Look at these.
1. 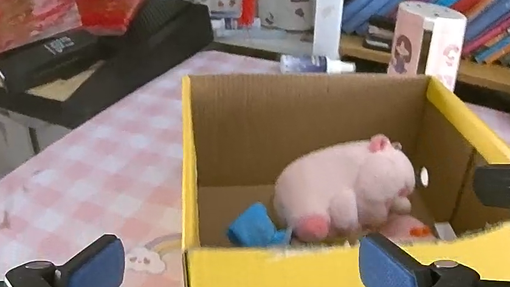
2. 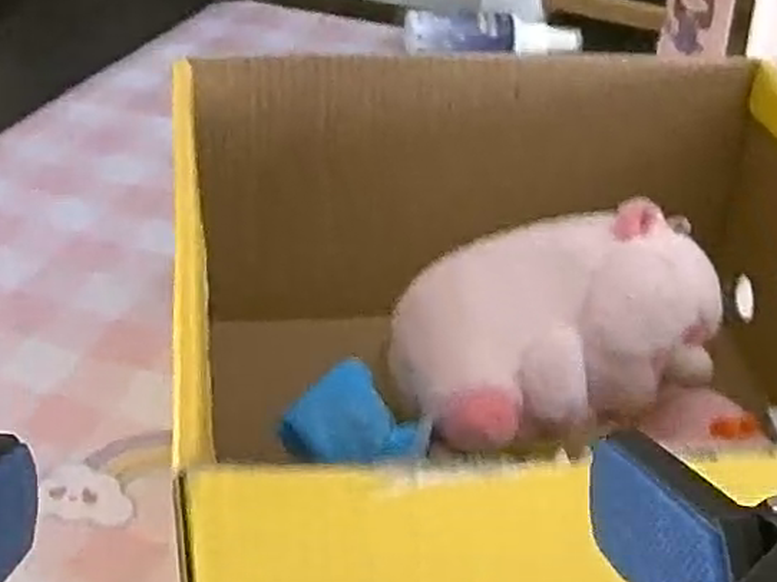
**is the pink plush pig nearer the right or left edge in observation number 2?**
right

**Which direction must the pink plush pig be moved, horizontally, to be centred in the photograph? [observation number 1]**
left

